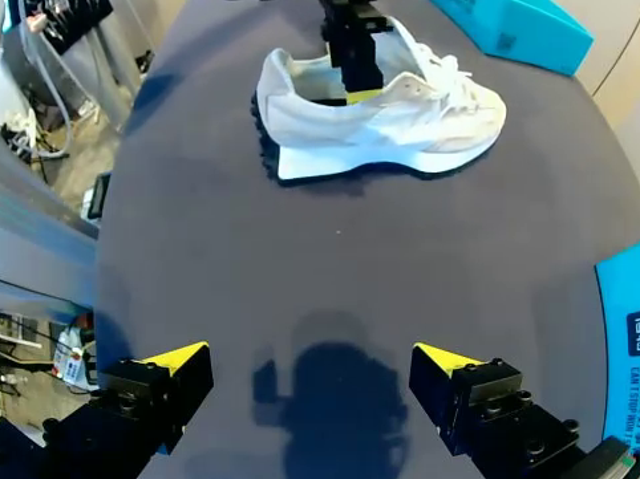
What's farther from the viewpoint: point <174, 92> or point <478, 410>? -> point <174, 92>
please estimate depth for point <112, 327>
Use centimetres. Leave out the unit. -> 24.6
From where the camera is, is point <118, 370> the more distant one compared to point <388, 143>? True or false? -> False
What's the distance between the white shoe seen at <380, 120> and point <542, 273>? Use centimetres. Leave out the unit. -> 24.4
